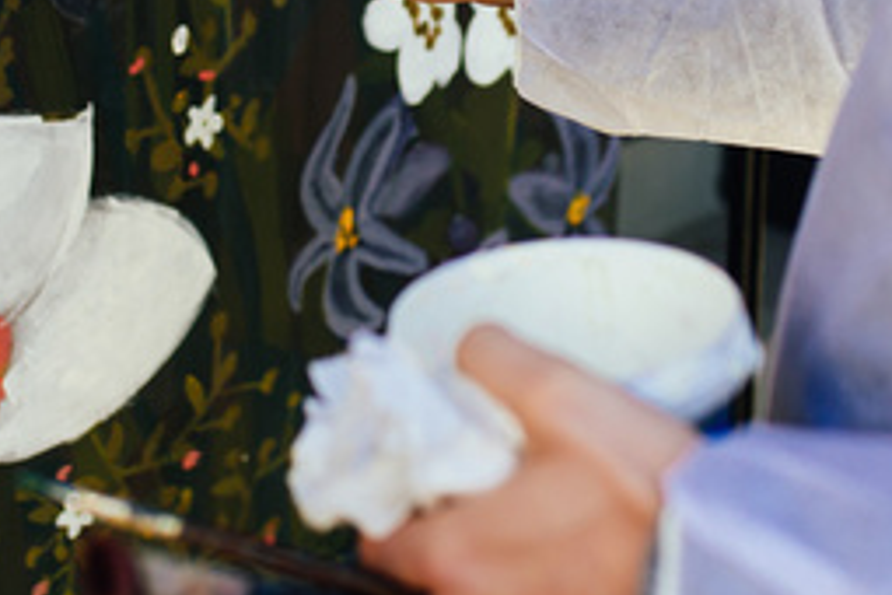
The distance between the lens and the crumpled paper towel is 75.0 centimetres.
Looking through the camera, the bundle of paintbrush is about 77.0 centimetres away.
Of pixel (33,292) and pixel (540,460), the camera is closer to pixel (540,460).
